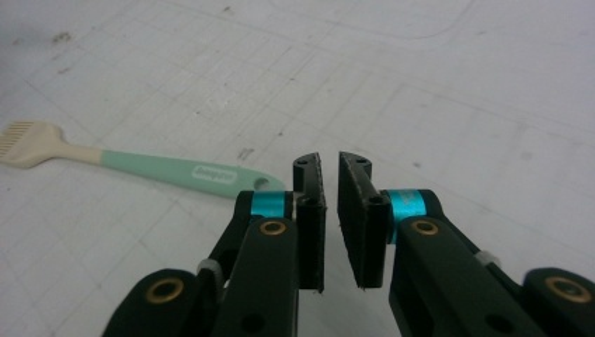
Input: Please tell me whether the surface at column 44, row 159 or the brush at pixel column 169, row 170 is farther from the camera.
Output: surface at column 44, row 159
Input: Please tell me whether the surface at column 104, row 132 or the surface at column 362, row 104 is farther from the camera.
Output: surface at column 104, row 132
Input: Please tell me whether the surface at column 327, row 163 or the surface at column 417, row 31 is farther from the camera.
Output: surface at column 417, row 31
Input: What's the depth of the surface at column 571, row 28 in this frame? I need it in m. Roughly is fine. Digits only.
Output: 0.16
